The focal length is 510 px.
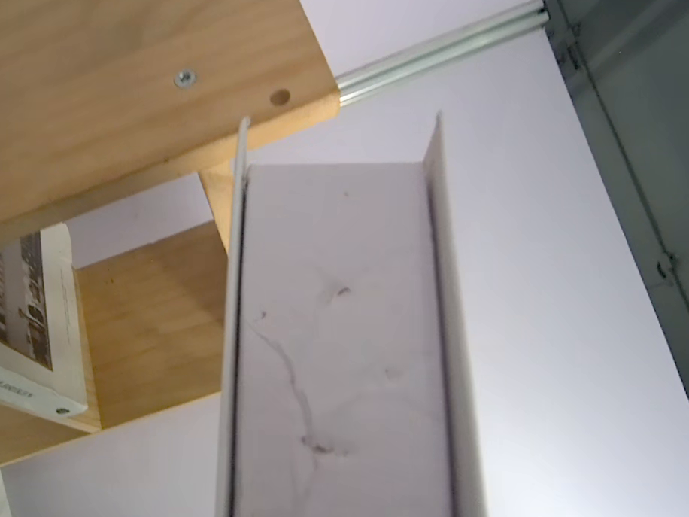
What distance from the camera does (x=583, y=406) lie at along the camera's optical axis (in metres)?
0.807

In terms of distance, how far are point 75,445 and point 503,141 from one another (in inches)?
30.47

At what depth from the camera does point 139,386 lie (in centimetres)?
54.0

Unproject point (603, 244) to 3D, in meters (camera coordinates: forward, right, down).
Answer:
(0.841, 0.340, -0.012)

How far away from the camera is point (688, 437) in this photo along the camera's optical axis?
818 millimetres

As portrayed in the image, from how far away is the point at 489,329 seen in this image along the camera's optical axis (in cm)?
80.7

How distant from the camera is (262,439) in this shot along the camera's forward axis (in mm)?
82

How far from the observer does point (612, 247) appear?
842 millimetres

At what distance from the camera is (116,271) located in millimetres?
590

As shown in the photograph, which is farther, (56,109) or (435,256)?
(56,109)

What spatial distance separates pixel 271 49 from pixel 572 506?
30.22 inches

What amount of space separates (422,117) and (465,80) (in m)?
0.078

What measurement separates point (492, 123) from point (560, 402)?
1.263 ft

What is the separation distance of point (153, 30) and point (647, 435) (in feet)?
2.703

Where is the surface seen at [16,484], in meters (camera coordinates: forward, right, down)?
(0.674, -0.510, 0.333)

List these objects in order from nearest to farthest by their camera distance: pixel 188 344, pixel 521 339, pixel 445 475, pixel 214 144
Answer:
pixel 445 475
pixel 214 144
pixel 188 344
pixel 521 339

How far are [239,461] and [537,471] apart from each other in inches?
31.39

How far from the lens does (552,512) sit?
0.782 metres

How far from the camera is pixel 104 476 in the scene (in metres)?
0.696

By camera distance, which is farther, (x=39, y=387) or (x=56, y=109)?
(x=39, y=387)

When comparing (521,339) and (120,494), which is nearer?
(120,494)

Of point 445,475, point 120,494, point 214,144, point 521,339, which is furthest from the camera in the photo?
point 521,339

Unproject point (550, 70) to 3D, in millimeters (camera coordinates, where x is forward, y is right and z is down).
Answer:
(866, 275, -248)
